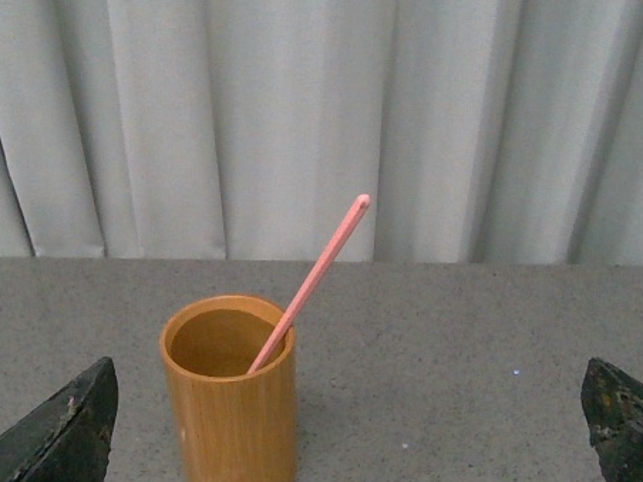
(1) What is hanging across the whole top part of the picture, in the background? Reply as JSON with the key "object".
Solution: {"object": "curtain"}
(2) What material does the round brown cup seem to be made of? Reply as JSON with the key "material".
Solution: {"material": "bamboo or wood"}
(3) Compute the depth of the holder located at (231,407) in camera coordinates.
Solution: That's 31.6cm.
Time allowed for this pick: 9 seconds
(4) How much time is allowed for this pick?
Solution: 9 seconds
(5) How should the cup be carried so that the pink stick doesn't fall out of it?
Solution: Keep it upright
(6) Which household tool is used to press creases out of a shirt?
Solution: An iron
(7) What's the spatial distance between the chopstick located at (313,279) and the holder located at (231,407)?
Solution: Approximately 8.8cm.
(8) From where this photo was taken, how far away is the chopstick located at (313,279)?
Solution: Looks like 30.2cm.
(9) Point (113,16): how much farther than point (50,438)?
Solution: I'd say 41.9cm.
